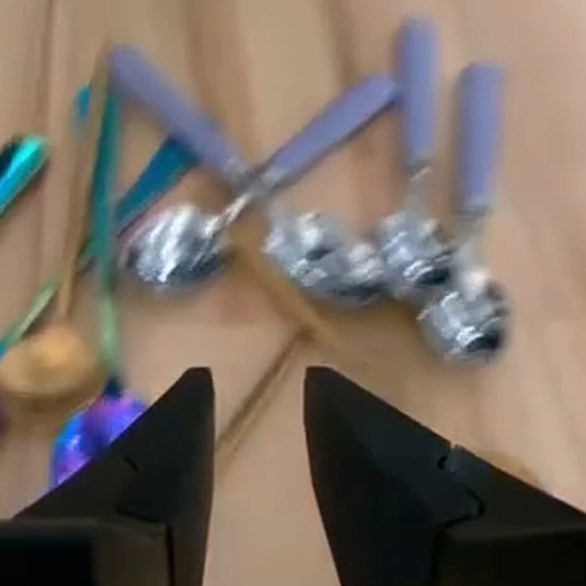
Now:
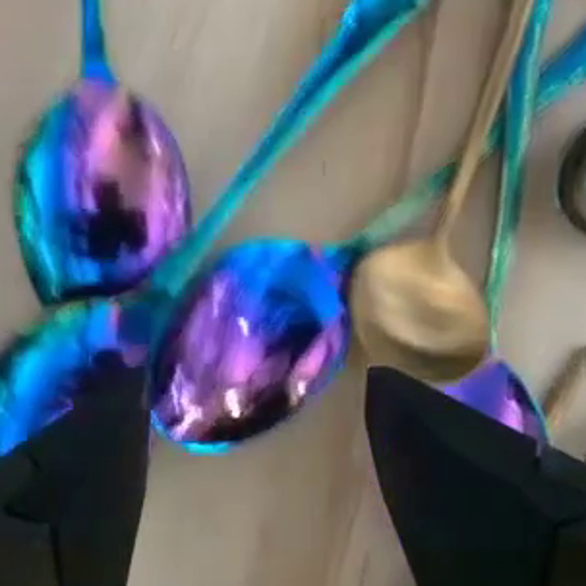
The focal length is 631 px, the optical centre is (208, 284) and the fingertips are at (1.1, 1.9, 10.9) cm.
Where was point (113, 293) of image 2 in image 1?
out of view
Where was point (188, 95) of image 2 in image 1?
out of view
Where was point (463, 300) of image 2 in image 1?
[71, 356]
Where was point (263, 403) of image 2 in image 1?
out of view
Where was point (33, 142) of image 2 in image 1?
out of view
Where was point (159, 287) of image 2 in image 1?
out of view
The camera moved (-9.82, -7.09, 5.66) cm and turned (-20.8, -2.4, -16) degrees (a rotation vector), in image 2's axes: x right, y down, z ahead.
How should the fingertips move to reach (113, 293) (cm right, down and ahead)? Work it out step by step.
Same point in image 1: out of view, so can't triangulate
Depth by eye ≈ 14.9 cm
Right of the camera = (x - centre x) · depth / focal length = (113 - 208) · 14.9 / 631 = -2.2 cm
Down from the camera = (y - centre y) · depth / focal length = (293 - 284) · 14.9 / 631 = 0.2 cm
From the fingertips = (right, down, depth) - fingertips = (-2.2, 0.2, 14.9) - (1.1, 1.9, 10.9) = (-3.3, -1.7, 4.0) cm
Is that point where the fingertips would close? no
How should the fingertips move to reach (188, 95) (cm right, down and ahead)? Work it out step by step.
Same point in image 1: out of view, so can't triangulate
Depth by eye ≈ 16.8 cm
Right of the camera = (x - centre x) · depth / focal length = (188 - 208) · 16.8 / 631 = -0.5 cm
Down from the camera = (y - centre y) · depth / focal length = (95 - 284) · 16.8 / 631 = -5.0 cm
From the fingertips = (right, down, depth) - fingertips = (-0.5, -5.0, 16.8) - (1.1, 1.9, 10.9) = (-1.6, -6.9, 5.9) cm
Is that point where the fingertips would close? no
